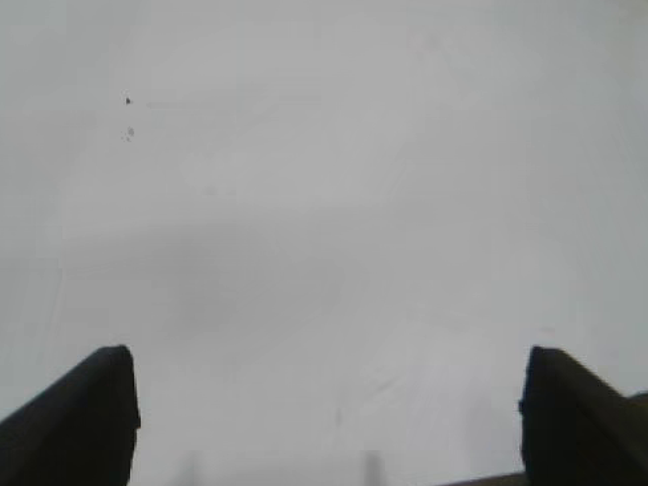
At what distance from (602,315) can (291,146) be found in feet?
0.604

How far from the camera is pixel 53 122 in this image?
401 millimetres

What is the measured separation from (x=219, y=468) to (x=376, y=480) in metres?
0.075

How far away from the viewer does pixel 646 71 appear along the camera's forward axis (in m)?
0.377

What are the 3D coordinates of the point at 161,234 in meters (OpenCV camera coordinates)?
(-0.088, -0.005, 0.369)

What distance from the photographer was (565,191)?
1.175 feet

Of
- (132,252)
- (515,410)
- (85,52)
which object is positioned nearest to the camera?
(515,410)

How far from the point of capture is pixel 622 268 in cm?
34.3

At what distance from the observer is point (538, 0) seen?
39.8 centimetres

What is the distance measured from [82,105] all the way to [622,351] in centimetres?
32.3

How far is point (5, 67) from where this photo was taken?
0.421 m

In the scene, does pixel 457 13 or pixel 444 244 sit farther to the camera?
pixel 457 13

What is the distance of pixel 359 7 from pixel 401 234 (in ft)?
0.480

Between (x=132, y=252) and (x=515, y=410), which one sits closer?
(x=515, y=410)

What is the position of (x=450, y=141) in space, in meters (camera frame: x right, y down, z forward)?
(0.069, -0.056, 0.373)

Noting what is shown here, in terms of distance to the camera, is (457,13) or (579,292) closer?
(579,292)

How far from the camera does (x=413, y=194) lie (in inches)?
14.35

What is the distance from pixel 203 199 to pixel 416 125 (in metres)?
0.124

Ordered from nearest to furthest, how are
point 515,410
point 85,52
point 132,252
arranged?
point 515,410 → point 132,252 → point 85,52

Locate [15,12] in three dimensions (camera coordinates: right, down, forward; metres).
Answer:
(-0.195, -0.146, 0.436)

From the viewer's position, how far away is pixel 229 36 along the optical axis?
1.345ft

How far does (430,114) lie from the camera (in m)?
0.380

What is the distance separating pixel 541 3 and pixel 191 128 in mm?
214
